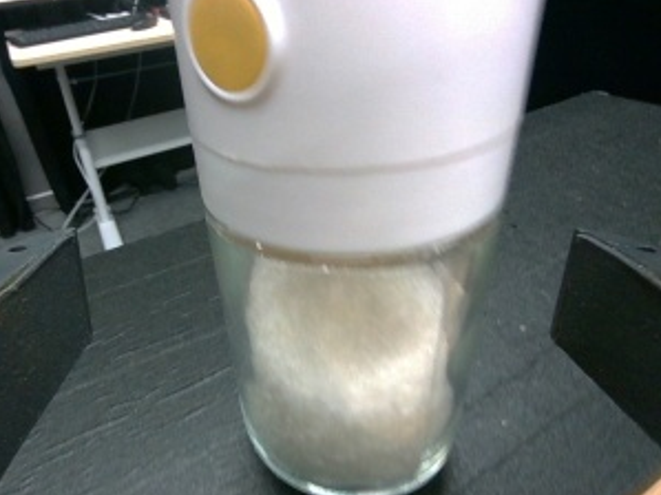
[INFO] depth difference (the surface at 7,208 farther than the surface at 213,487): 1.47 meters
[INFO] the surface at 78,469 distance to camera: 0.13 meters
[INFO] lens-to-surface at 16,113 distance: 1.55 meters
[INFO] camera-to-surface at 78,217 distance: 1.67 meters
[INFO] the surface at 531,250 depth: 0.22 meters
